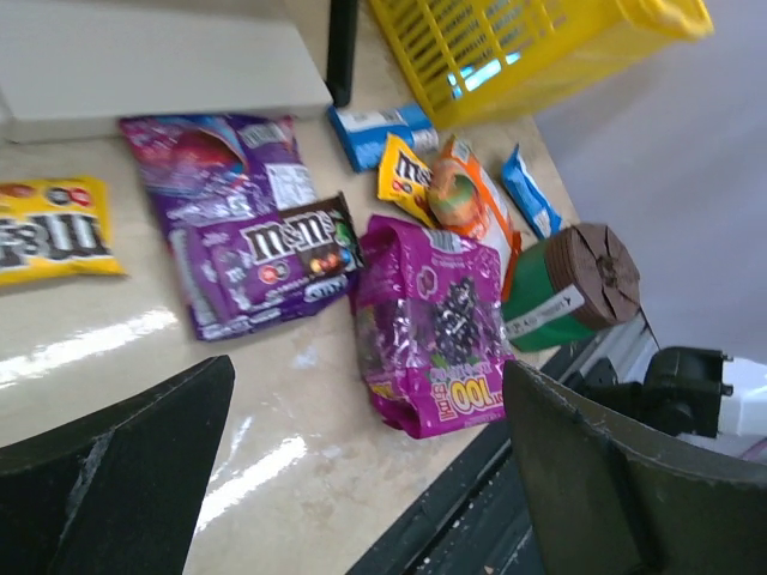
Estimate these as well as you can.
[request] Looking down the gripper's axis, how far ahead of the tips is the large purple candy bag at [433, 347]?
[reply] 5.0 in
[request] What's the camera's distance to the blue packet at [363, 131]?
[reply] 16.7 in
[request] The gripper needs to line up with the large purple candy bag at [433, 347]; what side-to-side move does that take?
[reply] 1.6 in to the right
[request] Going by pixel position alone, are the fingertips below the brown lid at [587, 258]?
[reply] yes
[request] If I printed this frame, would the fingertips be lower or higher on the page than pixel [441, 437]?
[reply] higher
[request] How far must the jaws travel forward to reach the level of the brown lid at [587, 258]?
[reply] 9.5 in
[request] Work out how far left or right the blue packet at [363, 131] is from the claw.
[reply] 0.6 in to the left
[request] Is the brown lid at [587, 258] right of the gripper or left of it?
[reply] right
